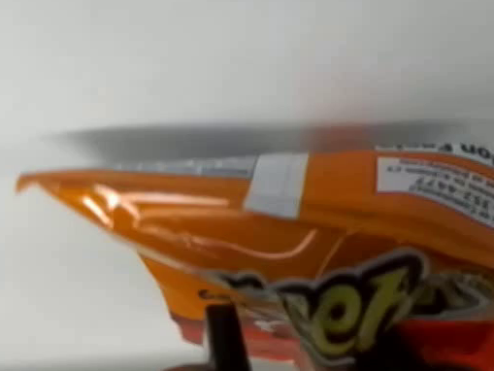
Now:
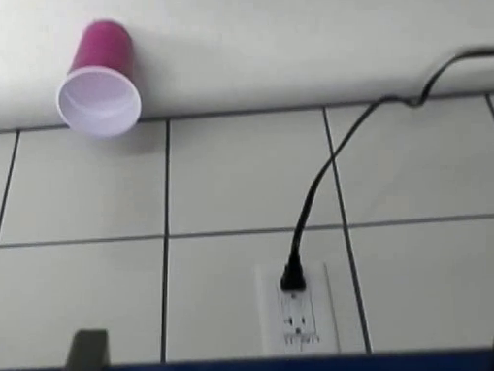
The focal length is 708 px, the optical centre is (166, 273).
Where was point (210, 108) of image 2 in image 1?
out of view
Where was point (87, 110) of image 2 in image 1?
out of view
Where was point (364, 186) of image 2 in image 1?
out of view
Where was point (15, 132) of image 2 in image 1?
out of view
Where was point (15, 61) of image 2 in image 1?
out of view
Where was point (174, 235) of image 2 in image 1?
out of view
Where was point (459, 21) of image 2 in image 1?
out of view
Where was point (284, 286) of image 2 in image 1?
out of view
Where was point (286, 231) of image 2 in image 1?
out of view
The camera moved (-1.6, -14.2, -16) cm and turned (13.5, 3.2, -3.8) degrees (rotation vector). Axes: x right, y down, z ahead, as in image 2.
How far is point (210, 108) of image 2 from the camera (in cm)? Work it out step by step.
In image 1: out of view, so can't triangulate
Depth ≈ 91.6 cm
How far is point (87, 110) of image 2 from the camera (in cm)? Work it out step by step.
In image 1: out of view, so can't triangulate
Depth ≈ 80.7 cm
